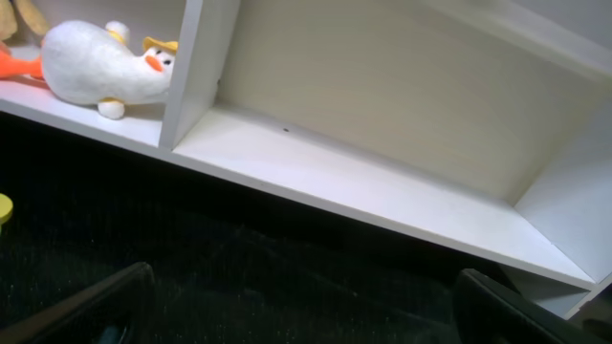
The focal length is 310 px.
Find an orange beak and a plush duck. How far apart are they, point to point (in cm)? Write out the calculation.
Orange beak: at (151, 60), depth: about 30.8 cm
Plush duck: at (94, 75), depth: about 29.3 cm
Difference in the image plane: about 5.1 cm
Depth difference = 30.8 - 29.3 = 1.5 cm
Total distance = sqrt(difference in the image plane^2 + depth difference^2) = sqrt(5.1^2 + 1.5^2) = 5.3 cm
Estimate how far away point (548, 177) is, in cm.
50.2
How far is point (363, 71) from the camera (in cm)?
45.9
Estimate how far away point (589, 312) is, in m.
0.459
